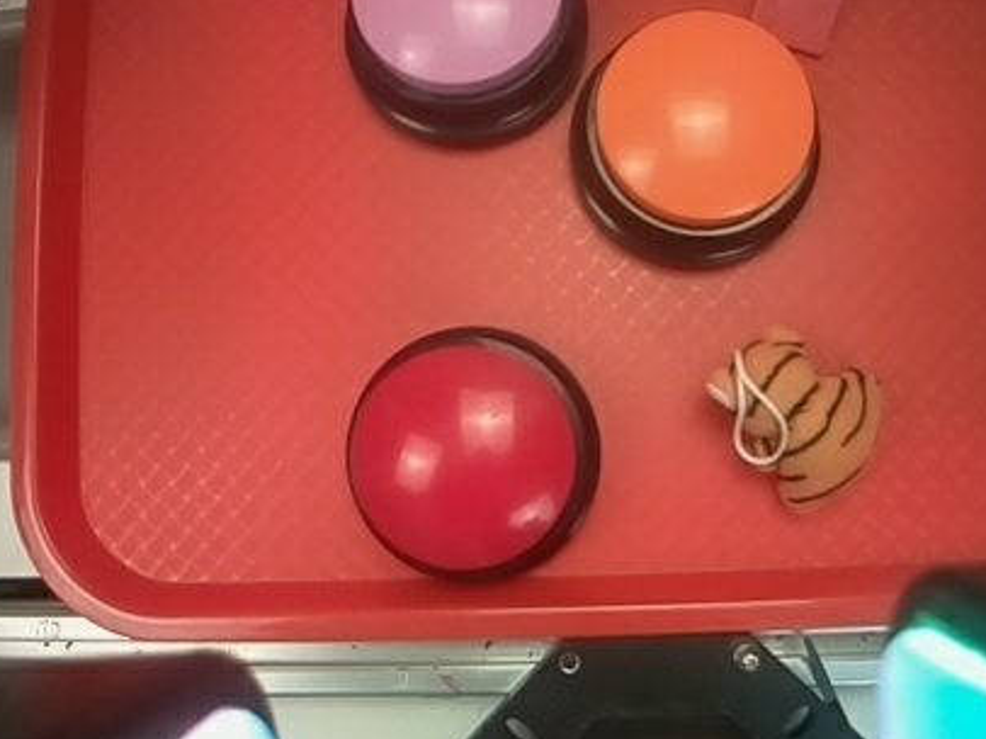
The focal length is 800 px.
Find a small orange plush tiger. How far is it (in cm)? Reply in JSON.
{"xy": [802, 421], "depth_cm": 24.9}
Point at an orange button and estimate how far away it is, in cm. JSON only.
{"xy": [700, 125], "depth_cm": 24.7}
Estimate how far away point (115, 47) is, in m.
0.288
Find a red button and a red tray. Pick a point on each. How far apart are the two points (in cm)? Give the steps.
Red button: at (472, 450), depth ≈ 24.4 cm
Red tray: at (185, 278), depth ≈ 28.3 cm
Offset across the image ≈ 12.4 cm
Depth offset = 28.3 - 24.4 = 3.9 cm
Straight-line distance = √(offset across the image² + depth offset²) = √(12.4² + 3.9²) = 13.0 cm
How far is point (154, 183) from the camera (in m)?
0.285
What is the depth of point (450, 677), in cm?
27.8
